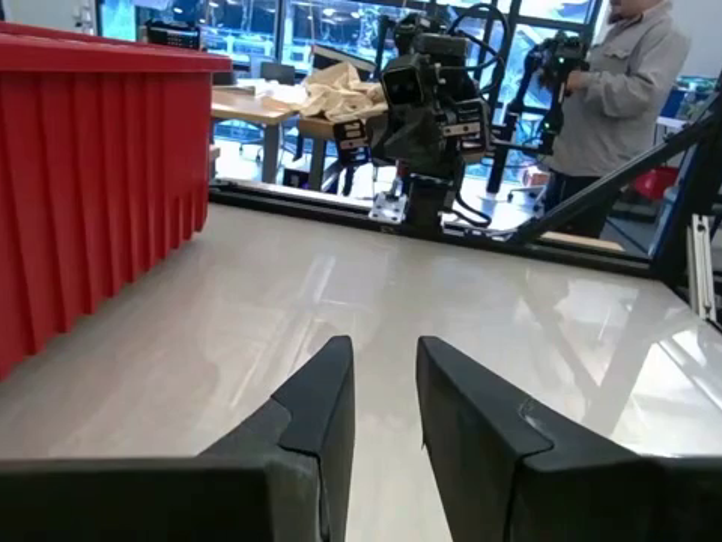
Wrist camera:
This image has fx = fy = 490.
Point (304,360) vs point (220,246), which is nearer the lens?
Point (304,360)
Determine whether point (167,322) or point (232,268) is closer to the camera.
Point (167,322)
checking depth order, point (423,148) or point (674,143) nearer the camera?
Point (423,148)
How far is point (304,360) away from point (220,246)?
Approx. 27.3 cm
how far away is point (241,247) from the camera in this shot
Approx. 63.2 cm
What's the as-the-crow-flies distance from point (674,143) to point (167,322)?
Approx. 69.4 cm
